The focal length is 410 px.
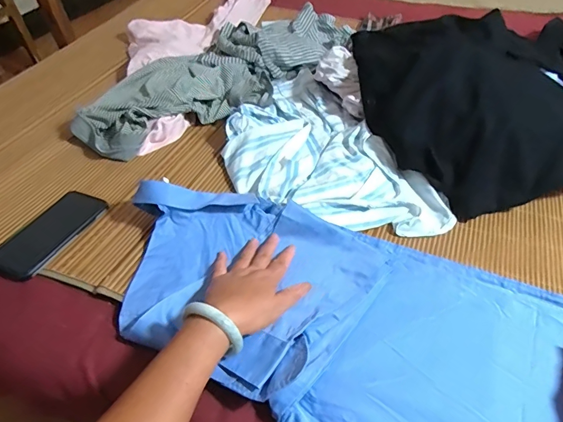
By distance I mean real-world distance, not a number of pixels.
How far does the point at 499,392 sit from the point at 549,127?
0.402 metres

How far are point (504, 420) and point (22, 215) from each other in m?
0.697

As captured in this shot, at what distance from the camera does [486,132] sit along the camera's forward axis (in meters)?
0.594

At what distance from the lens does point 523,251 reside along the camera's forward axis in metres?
0.580

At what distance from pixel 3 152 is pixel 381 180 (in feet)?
2.174

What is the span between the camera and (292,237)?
579mm

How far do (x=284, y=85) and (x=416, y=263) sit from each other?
1.653 ft

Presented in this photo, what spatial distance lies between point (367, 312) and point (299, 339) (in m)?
0.097

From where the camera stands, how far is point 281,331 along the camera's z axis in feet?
1.543

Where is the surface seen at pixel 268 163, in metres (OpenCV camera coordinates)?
(-0.020, -0.079, 0.674)

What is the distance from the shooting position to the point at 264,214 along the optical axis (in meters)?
0.597

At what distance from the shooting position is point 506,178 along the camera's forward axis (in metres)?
0.600

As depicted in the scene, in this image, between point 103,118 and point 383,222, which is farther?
point 103,118

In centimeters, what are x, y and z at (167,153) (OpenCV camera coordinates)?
(-20.7, -10.5, 74.6)

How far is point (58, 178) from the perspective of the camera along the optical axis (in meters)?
0.693

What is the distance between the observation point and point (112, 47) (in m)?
1.018

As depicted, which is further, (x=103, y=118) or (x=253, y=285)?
(x=103, y=118)

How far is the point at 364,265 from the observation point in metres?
0.539

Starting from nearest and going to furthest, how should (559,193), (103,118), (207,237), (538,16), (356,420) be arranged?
1. (356,420)
2. (207,237)
3. (559,193)
4. (103,118)
5. (538,16)

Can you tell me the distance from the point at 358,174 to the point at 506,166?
8.72 inches

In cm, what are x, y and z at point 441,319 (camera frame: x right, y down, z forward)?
(19.9, 13.4, 49.5)

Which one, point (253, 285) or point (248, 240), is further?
point (248, 240)

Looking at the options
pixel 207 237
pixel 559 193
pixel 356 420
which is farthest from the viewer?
pixel 559 193
